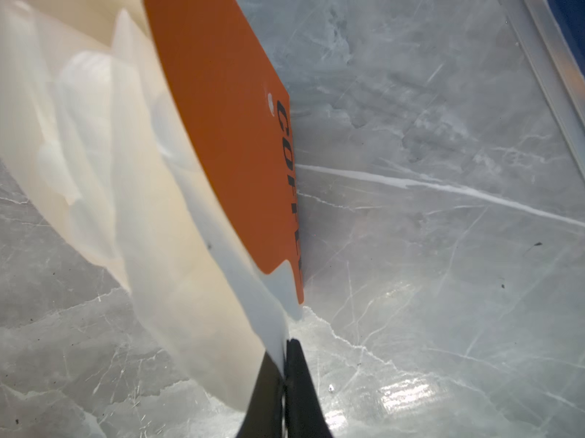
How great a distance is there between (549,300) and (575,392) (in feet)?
0.169

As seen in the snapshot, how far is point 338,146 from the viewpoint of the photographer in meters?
0.164

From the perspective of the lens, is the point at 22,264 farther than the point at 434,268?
Yes

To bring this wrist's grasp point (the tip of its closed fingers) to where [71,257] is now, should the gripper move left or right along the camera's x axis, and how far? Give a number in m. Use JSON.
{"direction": "left", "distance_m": 0.176}

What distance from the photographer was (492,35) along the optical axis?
15.0 centimetres

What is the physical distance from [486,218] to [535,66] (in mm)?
89

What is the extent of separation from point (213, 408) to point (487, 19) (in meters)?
0.305

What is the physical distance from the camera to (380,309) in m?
0.164

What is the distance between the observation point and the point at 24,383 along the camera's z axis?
0.680 ft

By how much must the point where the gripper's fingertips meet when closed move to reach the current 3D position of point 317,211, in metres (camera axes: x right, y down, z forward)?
(0.019, -0.053, 0.072)

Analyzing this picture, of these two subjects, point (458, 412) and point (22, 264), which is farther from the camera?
point (22, 264)

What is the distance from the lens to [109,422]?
19.6 centimetres

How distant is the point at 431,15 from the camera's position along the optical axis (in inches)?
6.06

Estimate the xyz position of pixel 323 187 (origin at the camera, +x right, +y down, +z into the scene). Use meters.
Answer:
(0.021, -0.020, 0.167)

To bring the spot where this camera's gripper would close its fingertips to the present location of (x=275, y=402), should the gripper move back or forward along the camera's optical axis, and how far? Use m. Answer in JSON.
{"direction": "back", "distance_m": 0.029}

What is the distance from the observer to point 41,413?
0.675 ft

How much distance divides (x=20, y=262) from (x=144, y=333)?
0.414 ft

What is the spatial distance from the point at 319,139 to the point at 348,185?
3.5 cm

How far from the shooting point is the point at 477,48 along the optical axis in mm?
151

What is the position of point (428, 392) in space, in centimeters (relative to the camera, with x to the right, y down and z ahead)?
(8.7, 10.4, 16.2)

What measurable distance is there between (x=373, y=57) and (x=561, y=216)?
0.145m

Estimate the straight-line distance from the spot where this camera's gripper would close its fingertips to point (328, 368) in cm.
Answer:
9.2

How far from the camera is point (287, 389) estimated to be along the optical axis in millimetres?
71

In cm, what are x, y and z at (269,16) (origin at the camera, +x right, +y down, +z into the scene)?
(-1.6, -13.3, 16.8)

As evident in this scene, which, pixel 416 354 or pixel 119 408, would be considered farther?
pixel 119 408
